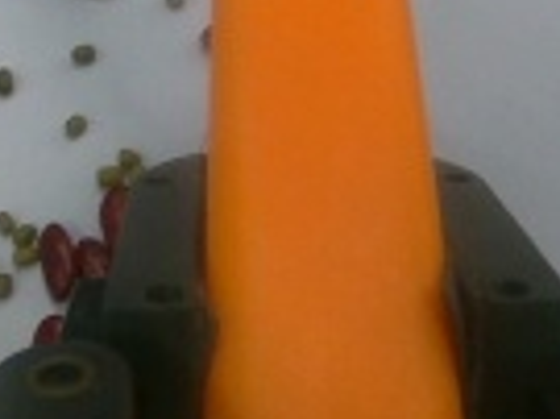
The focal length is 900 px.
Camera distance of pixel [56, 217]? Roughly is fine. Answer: Roughly 18 cm from the viewpoint.
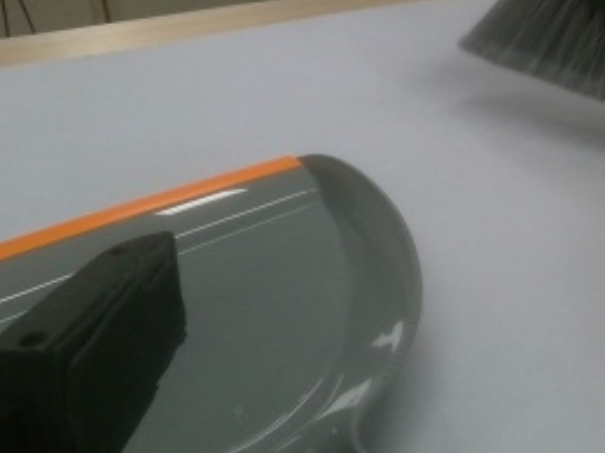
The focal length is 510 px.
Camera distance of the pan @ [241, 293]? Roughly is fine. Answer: Roughly 20 cm from the viewpoint.
